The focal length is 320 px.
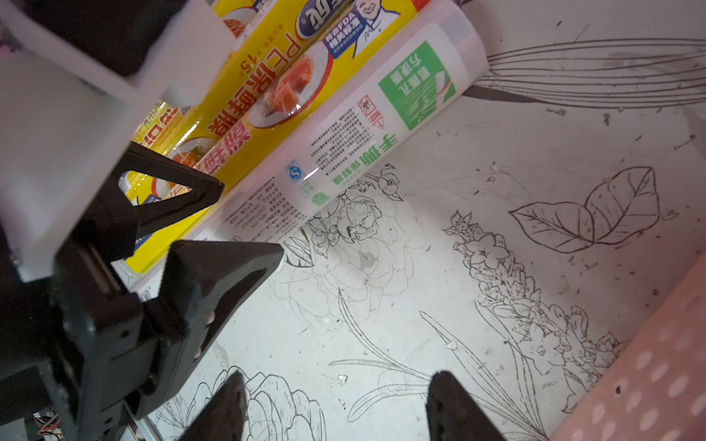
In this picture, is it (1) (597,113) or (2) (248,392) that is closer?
(1) (597,113)

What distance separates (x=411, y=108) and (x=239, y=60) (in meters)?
0.131

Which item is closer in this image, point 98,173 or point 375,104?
point 98,173

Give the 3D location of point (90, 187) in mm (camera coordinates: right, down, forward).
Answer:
(-66, -8, 78)

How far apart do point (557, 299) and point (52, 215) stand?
21.2cm

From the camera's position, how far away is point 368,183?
0.221 meters

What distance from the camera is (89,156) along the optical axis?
7.5cm

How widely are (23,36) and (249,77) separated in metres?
0.175

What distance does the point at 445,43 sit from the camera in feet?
0.532

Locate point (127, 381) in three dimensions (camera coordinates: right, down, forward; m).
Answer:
(-0.072, 0.048, 0.101)

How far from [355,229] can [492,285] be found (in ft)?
0.294

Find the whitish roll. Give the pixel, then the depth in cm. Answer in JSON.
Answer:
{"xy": [360, 142], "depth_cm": 17.5}

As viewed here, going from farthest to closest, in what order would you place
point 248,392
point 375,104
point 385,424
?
point 248,392 > point 385,424 > point 375,104

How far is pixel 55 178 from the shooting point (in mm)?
75

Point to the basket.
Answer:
(682, 325)

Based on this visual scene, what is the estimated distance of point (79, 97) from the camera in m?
0.074

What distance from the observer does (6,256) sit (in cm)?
8.2

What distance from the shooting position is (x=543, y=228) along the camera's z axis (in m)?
0.182

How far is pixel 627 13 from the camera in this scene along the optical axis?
0.174 meters
